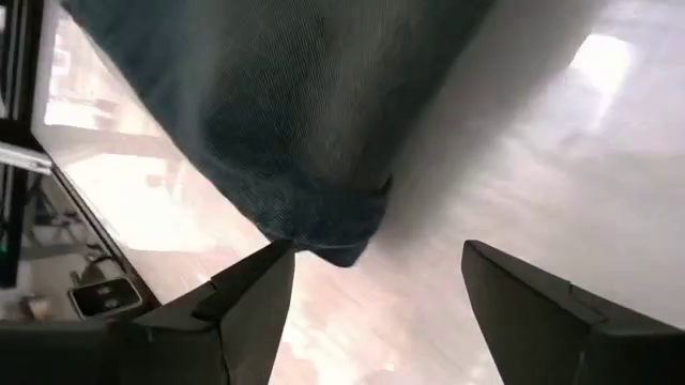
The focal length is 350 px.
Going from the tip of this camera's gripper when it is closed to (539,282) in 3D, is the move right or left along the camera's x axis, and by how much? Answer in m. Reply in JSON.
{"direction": "right", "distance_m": 0.033}

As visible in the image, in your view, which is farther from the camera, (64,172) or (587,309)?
(64,172)

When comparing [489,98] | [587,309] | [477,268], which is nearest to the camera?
[587,309]

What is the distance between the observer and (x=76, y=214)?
1.432 ft

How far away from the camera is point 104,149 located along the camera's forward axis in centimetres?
40.0

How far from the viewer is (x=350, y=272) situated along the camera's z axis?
0.187 meters

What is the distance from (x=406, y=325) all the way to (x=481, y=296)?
0.073 metres

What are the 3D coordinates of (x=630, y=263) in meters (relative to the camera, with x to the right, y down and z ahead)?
(0.096, 0.023, 0.115)

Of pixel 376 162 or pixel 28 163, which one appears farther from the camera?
pixel 28 163

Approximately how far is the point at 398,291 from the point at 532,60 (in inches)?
4.53

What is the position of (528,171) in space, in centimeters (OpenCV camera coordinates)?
(7.1, -0.9, 13.4)

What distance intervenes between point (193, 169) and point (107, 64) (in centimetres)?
21.7

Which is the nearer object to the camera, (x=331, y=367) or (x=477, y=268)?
(x=477, y=268)

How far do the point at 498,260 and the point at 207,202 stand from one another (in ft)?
0.775

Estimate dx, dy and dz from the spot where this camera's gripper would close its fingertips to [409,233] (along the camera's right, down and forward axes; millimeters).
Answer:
(20, 0, 57)

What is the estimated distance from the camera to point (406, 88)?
0.385 feet

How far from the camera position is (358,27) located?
11.4cm

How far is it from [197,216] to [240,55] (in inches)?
7.16

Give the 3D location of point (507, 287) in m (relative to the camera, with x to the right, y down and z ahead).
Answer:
(0.040, 0.023, 0.085)

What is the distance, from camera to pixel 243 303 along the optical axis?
0.069m

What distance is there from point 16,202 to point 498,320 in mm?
747

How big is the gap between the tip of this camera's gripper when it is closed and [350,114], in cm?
4.8

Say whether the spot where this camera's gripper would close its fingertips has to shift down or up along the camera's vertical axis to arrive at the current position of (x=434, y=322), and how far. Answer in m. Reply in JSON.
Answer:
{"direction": "down", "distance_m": 0.040}

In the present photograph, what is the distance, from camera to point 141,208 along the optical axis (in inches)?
13.57

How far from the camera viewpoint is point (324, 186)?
13.5cm

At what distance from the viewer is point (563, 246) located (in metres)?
0.127

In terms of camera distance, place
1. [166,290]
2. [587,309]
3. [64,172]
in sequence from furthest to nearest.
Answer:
1. [64,172]
2. [166,290]
3. [587,309]
